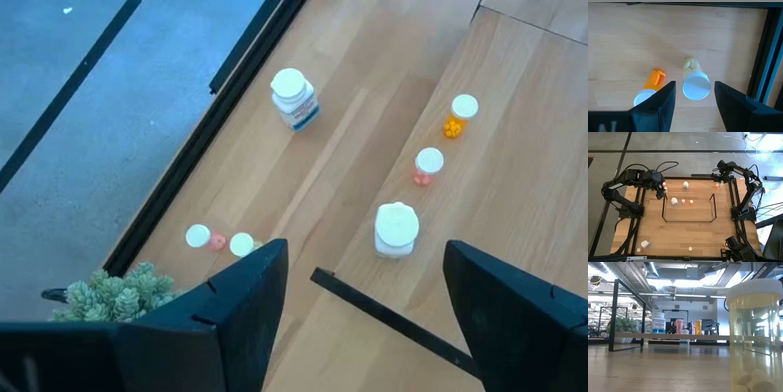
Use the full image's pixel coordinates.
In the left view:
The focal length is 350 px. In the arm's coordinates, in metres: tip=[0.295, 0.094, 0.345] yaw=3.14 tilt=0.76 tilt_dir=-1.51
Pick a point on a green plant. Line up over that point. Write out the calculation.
Green plant: at (107, 296)
Spot straight below the gripper: (363, 315)
Offset right in the image ≈ -0.248 m
Offset up in the image ≈ 0.026 m
Image right, in the arm's axes = (cos(yaw), sin(yaw)) = (cos(3.14), sin(3.14)) = (-1.000, 0.002)
Image up, in the arm's axes = (-sin(yaw), cos(yaw)) = (-0.002, -1.000)
Move = offset right × image right + offset up × image up = -0.248 × (-1.000, 0.002) + 0.026 × (-0.002, -1.000) = (0.248, -0.026) m
Target = tip + move = (0.295, 0.094) + (0.248, -0.026) = (0.543, 0.068) m
Distance to move = √(0.248² + (-0.026)²) = 0.249 m
Lined up already (within 0.02 m)? 0.249 ≥ 0.02, so no
